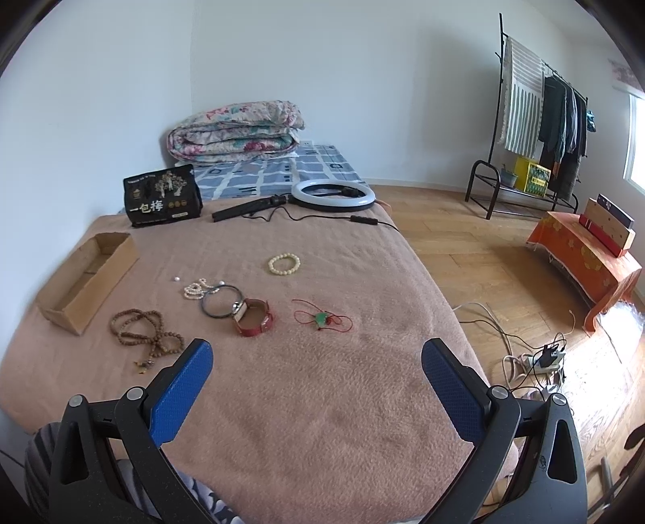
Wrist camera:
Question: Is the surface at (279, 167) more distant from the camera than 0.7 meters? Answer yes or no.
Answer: yes

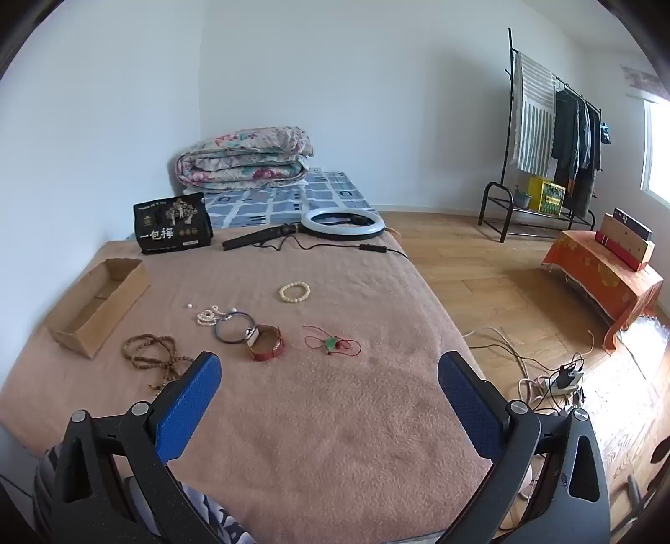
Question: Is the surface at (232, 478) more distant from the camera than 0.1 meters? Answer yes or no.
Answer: yes

